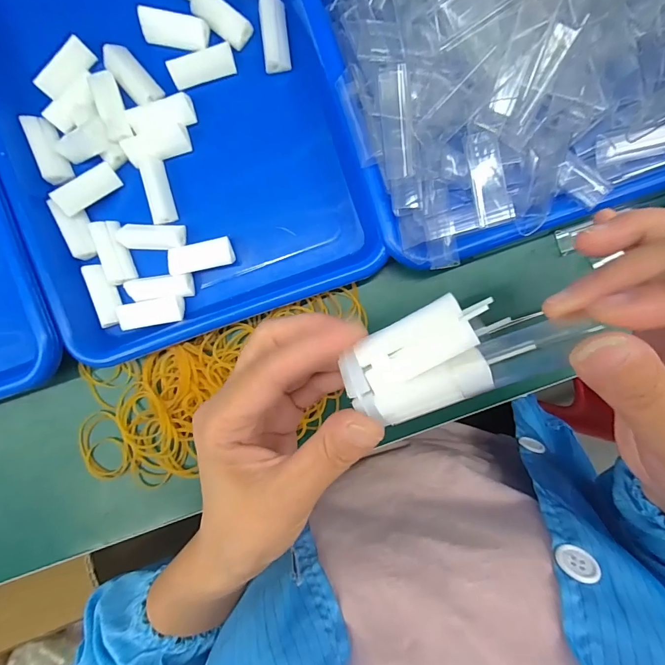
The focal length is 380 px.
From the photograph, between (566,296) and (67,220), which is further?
(67,220)

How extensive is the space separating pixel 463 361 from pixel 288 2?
290 millimetres

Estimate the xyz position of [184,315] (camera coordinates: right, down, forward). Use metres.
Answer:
(-0.109, -0.012, 0.280)

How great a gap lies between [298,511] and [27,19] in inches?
16.38

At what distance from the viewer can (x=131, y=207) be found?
0.30 meters

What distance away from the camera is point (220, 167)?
0.29m

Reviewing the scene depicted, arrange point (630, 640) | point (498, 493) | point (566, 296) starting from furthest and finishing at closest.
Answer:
1. point (498, 493)
2. point (630, 640)
3. point (566, 296)

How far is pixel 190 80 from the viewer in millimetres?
274

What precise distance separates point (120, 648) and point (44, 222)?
0.29 meters

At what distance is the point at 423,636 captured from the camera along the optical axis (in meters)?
0.18

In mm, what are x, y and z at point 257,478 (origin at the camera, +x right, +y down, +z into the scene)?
(-33, 64, 167)

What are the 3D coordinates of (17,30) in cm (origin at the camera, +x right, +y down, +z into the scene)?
(-24.3, -23.2, 29.2)

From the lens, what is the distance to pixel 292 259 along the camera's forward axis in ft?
0.93

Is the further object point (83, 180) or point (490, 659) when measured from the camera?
point (83, 180)

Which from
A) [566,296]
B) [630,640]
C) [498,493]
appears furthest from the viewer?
[498,493]

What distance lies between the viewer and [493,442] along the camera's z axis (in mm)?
385

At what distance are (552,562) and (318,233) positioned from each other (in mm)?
244

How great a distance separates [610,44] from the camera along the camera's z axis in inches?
8.05

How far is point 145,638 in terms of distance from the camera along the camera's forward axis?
0.23 meters

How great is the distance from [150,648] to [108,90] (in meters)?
0.37

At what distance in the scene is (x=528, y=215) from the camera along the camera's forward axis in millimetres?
239

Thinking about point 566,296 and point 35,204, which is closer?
point 566,296

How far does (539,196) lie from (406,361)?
159 millimetres
